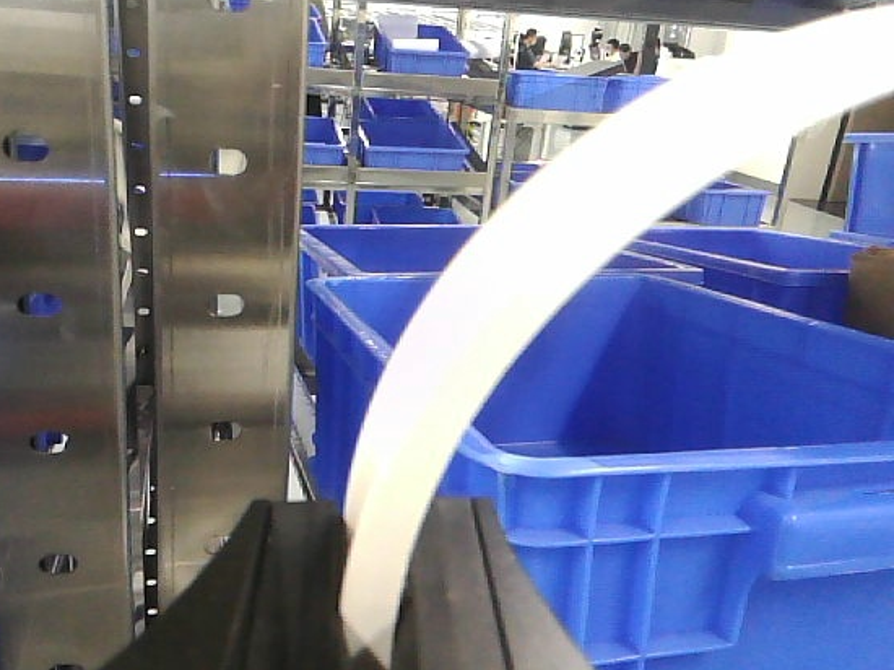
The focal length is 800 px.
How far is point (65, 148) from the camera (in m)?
0.221
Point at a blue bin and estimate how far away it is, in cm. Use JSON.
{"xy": [686, 412], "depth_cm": 66.1}
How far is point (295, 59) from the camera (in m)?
0.239
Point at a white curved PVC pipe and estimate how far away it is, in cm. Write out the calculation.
Position in the image: (733, 106)
Edge pixels: (351, 540), (800, 28)
Size in the image = √((800 - 351)² + (540 - 28)²) = 681 px
True size ≈ 7.4 cm
Depth = focal length · true size / size in the image = 800 · 7.4 / 681 = 8.7 cm
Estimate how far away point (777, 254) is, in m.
1.216
